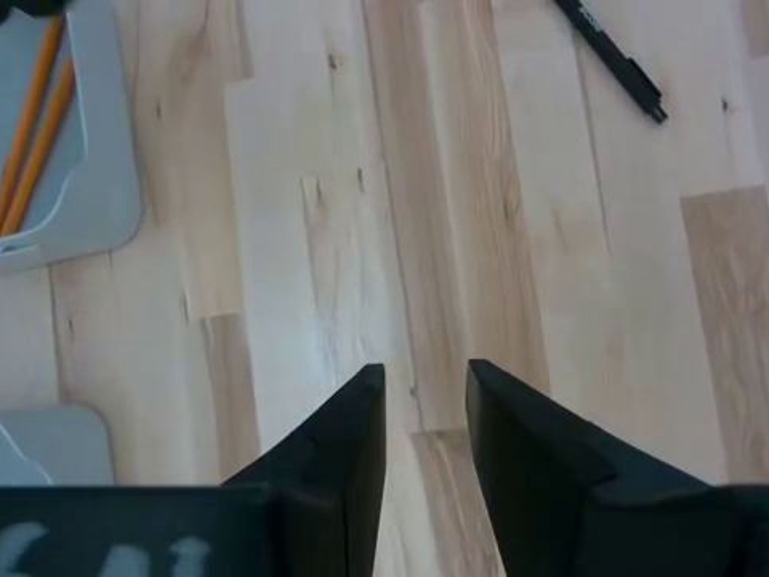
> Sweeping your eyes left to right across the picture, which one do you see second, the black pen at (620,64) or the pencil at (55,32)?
The black pen
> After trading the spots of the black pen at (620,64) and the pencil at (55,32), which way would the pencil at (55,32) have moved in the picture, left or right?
Right
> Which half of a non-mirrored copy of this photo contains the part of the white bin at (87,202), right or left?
Left
